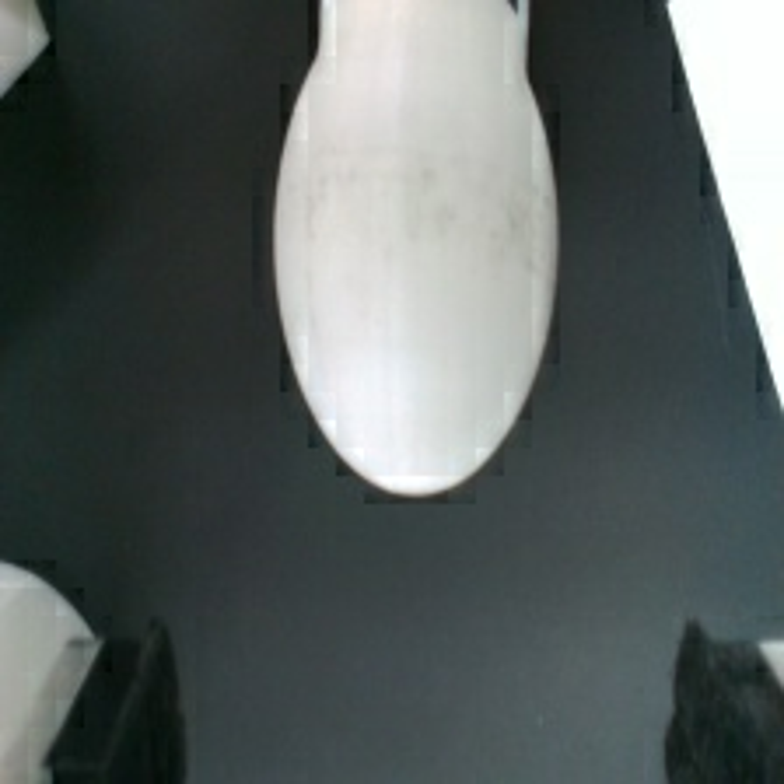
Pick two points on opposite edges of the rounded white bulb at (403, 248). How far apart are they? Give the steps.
Physical size ~ 5.5 cm
Endpoints: (274, 248), (558, 248)
Size in the image = 558 - 274 = 284 px
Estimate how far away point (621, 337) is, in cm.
15.6
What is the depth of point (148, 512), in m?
0.155
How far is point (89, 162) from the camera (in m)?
0.149
